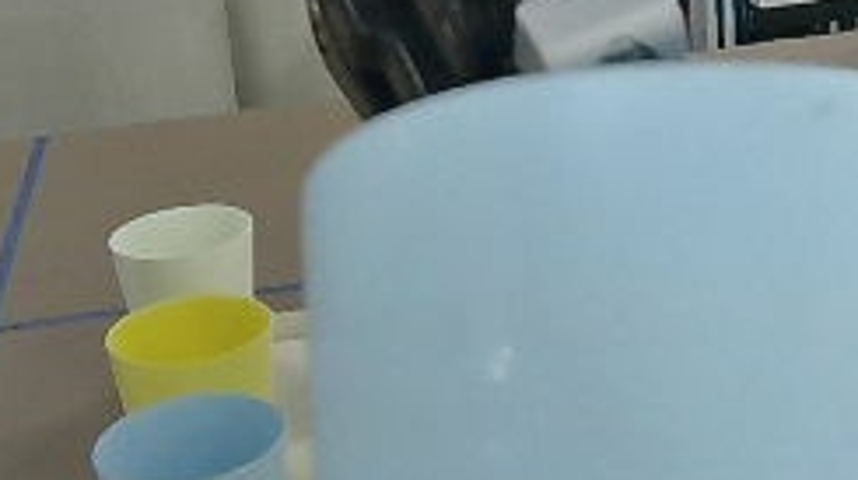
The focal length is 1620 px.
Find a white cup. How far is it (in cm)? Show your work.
Position in the image: (180, 250)
Opposite edges: (115, 264), (253, 243)
Apparent size = √((253 − 115)² + (264 − 243)²) = 140 px
True size ≈ 7.3 cm
Depth = focal length × true size ÷ apparent size = 1620 × 7.3 ÷ 140 = 84.5 cm
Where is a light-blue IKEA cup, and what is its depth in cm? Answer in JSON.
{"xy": [702, 355], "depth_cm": 14.0}
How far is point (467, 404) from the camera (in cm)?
14.5
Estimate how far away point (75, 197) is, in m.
1.198
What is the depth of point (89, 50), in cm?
191.5
